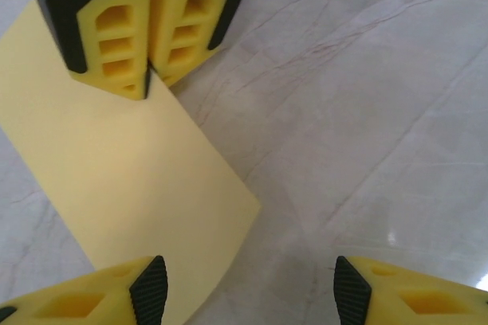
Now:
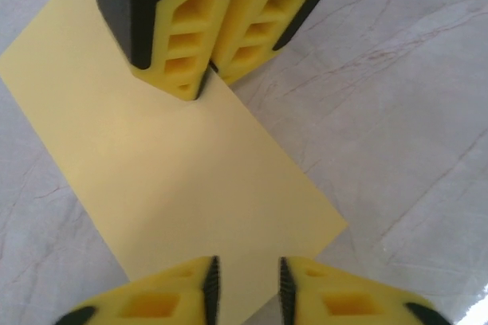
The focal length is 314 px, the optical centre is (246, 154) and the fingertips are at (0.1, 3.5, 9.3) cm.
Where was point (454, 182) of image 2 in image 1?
[393, 165]
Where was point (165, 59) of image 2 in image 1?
[101, 63]
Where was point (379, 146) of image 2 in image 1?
[324, 135]
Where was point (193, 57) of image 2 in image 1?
[130, 60]
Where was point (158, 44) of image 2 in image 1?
[89, 50]
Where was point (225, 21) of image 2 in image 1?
[155, 26]
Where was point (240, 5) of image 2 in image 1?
[162, 10]
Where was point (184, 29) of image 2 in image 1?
[112, 35]
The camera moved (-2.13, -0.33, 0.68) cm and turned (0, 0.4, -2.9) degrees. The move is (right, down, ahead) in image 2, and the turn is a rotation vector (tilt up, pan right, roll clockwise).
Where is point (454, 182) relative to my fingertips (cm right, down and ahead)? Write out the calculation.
Match in image 1: (393, 165)
Lens distortion: small
Without the rotation = (393, 165) rotated by (0, -0.4, 2.9) degrees = (390, 172)
Shift in x = 390 − 454 = -64 px
Pixels from centre = 390 − 246 = 144 px
Depth = (focal length × move right − pixels from centre × move ahead) / shift = (314 × (-2.13) − 144 × 0.68) / (-64) = (-668.82 − 97.92) / (-64) = -766.74 / (-64) = 12.0 cm
Right of the camera ≈ 8.1 cm
Down from the camera ≈ 1.1 cm
From the fingertips = (right, down, depth) − fingertips = (8.1, 1.1, 12.0) − (0.1, 3.5, 9.3) = (8.0, -2.4, 2.7) cm
Is that point where the fingertips would close? no
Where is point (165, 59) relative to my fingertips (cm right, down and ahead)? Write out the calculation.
Match in image 1: (101, 63)
Lens distortion: small
Without the rotation = (101, 63) rotated by (0, -0.4, 2.9) degrees = (103, 55)
Shift in x = 103 − 165 = -62 px
Pixels from centre = 103 − 246 = -143 px
Depth = (focal length × move right − pixels from centre × move ahead) / shift = (314 × (-2.13) − (-143) × 0.68) / (-62) = (-668.82 − (-97.24)) / (-62) = -571.58 / (-62) = 9.2 cm
Right of the camera = (x − centre x) × depth / focal length = (165 − 246) × 9.2 / 314 = -2.4 cm
Down from the camera = (y − centre y) × depth / focal length = (59 − 154) × 9.2 / 314 = -2.8 cm
From the fingertips = (right, down, depth) − fingertips = (-2.4, -2.8, 9.2) − (0.1, 3.5, 9.3) = (-2.5, -6.3, -0.1) cm
Is that point where the fingertips would close? no
